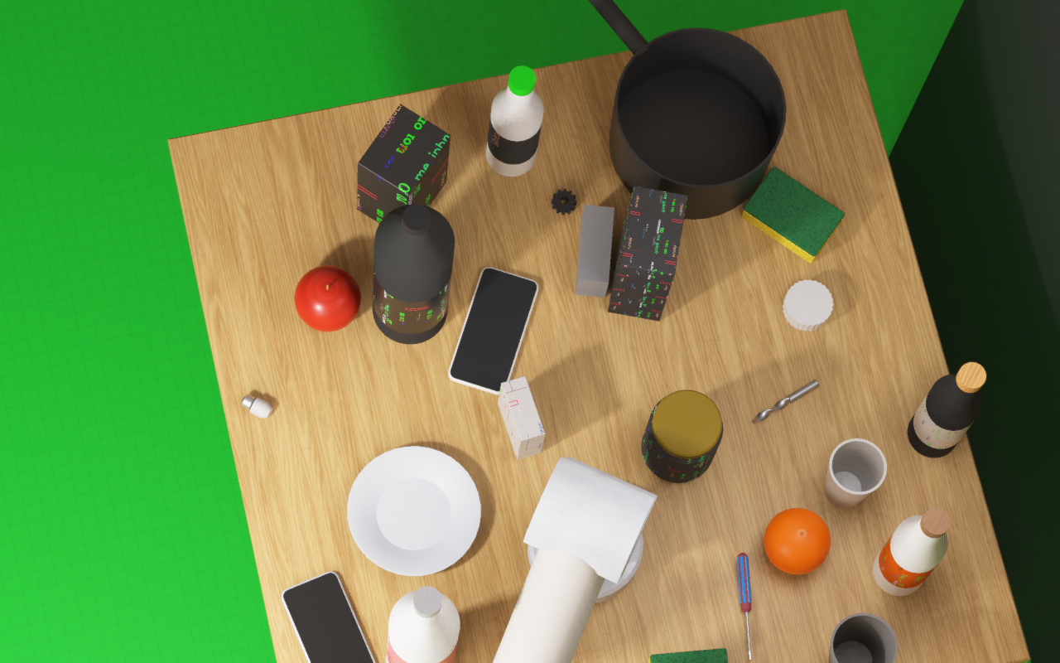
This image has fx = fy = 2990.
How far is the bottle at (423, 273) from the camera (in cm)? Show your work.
Real size ≈ 8.5 cm
Edges: (374, 272), (451, 275)
Size in pixels = √((451 - 374)² + (275 - 272)²) = 77 px
Depth = focal length × real size / size in pixels = 2990 × 8.5 / 77 = 330.1 cm
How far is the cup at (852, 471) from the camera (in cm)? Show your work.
Real size ≈ 8.4 cm
Edges: (827, 497), (877, 447)
Size in pixels = √((877 - 827)² + (497 - 447)²) = 71 px
Depth = focal length × real size / size in pixels = 2990 × 8.4 / 71 = 353.7 cm
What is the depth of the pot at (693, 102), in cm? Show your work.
Real size ≈ 22.2 cm
Edges: (683, 29), (710, 216)
Size in pixels = √((710 - 683)² + (216 - 29)²) = 189 px
Depth = focal length × real size / size in pixels = 2990 × 22.2 / 189 = 351.2 cm
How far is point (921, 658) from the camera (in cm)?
340.3
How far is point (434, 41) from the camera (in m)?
4.274
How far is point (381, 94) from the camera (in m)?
4.244
